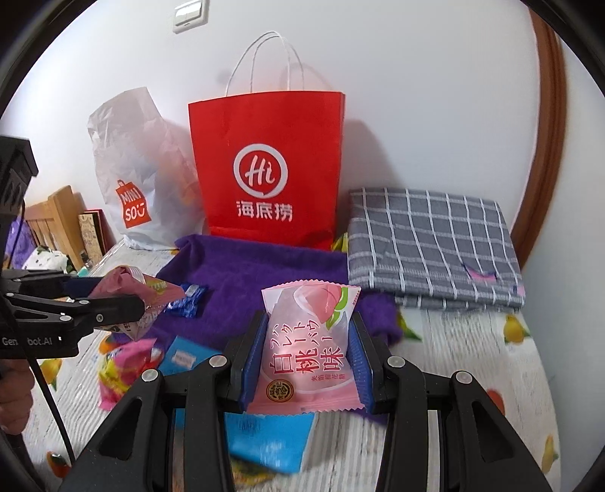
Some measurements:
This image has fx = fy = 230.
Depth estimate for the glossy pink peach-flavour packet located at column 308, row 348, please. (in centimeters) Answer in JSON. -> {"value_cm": 9.5}
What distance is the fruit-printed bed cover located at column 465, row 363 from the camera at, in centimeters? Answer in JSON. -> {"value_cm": 23.3}
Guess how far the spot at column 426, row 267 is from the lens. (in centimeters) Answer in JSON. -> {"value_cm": 30.9}
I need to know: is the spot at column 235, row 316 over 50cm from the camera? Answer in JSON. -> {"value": false}
